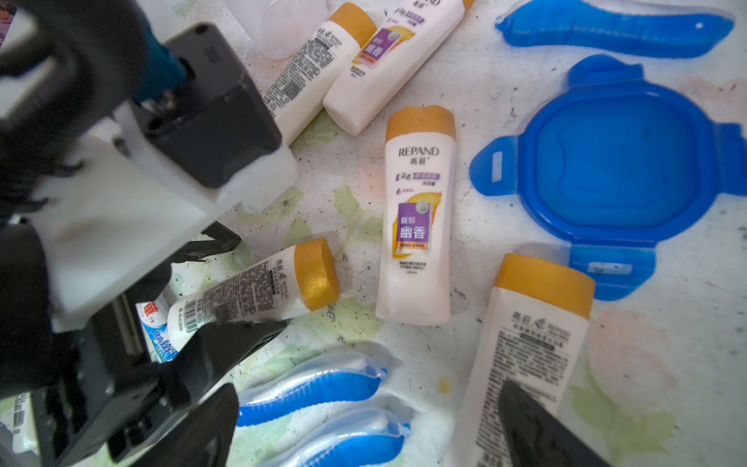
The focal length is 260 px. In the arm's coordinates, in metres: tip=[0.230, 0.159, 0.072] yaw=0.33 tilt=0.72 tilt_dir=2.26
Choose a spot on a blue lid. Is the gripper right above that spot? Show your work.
Blue lid: pixel (615, 162)
Spot straight below the gripper: (400, 357)
Error right in the image ≈ 0.116 m
Error up in the image ≈ 0.097 m
Image right, in the arm's axes = (cos(yaw), sin(yaw)) = (cos(0.33), sin(0.33)) = (0.946, 0.324)
Image up, in the arm's axes = (-sin(yaw), cos(yaw)) = (-0.324, 0.946)
Move = error right · image right + error up · image up = 0.116 · (0.946, 0.324) + 0.097 · (-0.324, 0.946) = (0.078, 0.129) m
Goal = tip + move = (0.230, 0.159) + (0.078, 0.129) = (0.308, 0.288) m
Length of the move = √(0.078² + 0.129²) = 0.151 m
Lined up (within 0.02 m)? 0.151 ≥ 0.02, so no
